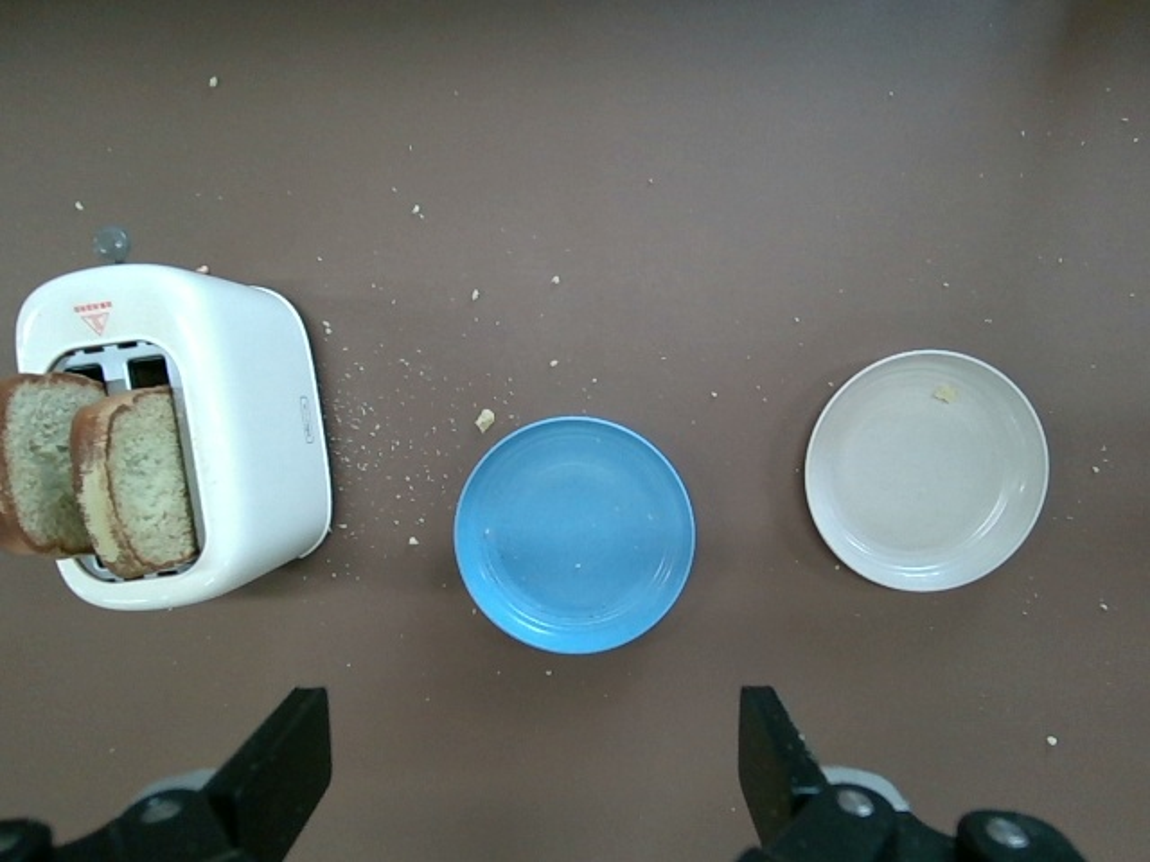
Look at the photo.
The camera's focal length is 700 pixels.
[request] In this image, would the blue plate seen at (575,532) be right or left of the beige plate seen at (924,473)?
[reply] left
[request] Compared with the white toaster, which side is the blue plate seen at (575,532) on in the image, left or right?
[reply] right
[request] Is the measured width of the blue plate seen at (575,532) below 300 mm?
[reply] Yes.
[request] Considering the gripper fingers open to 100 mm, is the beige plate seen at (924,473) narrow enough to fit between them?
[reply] No.
